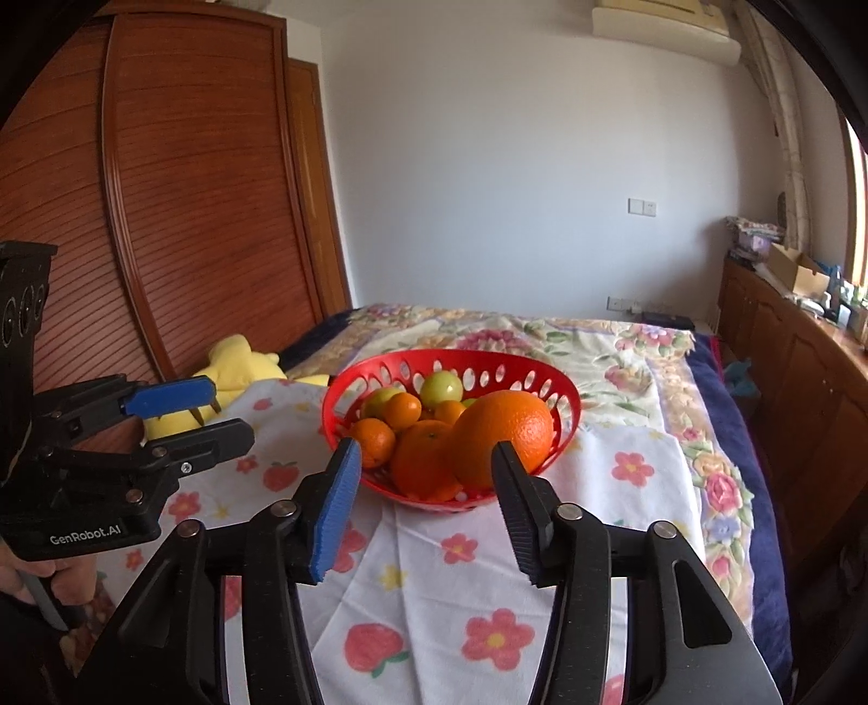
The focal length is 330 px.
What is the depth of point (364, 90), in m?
1.574
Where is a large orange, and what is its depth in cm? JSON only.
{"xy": [504, 415], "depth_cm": 23.4}
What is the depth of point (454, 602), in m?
0.220
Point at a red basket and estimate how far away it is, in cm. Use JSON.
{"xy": [483, 373], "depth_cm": 40.6}
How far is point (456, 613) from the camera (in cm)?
21.0
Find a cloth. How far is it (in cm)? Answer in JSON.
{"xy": [426, 610], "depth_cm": 21.5}
